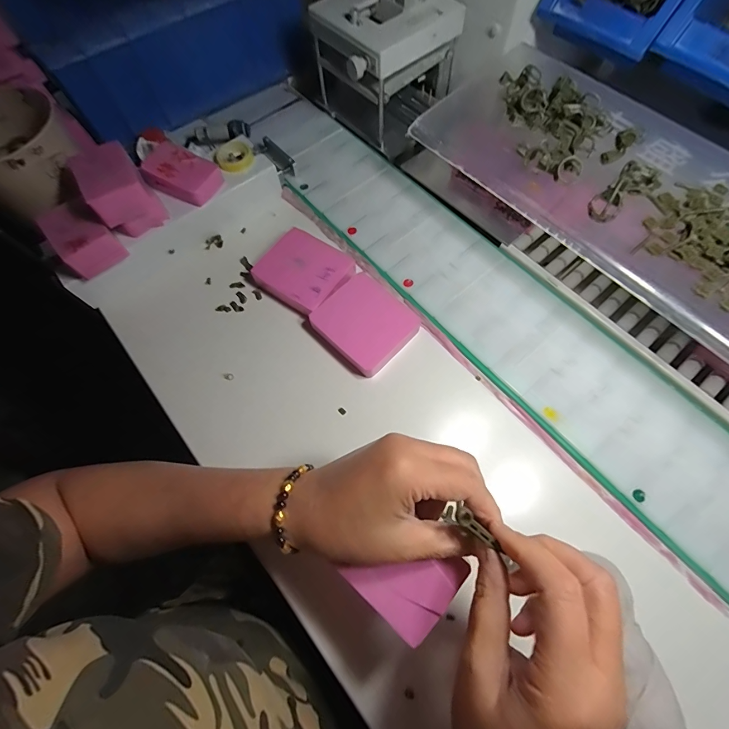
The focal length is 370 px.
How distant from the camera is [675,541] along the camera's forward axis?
11.63 inches

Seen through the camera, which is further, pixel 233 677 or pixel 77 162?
pixel 77 162

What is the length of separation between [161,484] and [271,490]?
0.319 ft

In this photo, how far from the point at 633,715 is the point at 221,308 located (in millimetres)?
459

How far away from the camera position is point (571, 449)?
327 mm

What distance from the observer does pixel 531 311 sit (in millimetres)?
376

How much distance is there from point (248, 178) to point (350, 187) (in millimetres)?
120

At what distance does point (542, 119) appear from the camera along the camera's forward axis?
0.333m

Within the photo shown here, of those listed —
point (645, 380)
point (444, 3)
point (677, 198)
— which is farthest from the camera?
point (444, 3)

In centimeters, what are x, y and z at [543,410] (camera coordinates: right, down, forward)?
(16.6, 4.2, 33.8)

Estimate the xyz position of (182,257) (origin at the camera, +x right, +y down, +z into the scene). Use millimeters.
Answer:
(-211, -126, 428)

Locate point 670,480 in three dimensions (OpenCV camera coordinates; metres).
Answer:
(0.262, 0.099, 0.311)

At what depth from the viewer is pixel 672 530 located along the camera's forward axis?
0.976 ft

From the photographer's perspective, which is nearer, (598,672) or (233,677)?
(598,672)

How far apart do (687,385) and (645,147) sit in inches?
8.81

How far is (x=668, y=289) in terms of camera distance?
10.97 inches

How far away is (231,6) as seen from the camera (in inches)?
17.56

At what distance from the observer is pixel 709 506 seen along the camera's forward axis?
300 mm

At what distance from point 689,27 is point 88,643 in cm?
61.5

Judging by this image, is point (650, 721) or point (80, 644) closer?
point (80, 644)

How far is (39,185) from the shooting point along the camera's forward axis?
15.25 inches

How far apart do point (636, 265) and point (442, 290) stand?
16.6 cm

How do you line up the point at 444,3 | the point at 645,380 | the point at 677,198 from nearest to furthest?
the point at 677,198
the point at 645,380
the point at 444,3
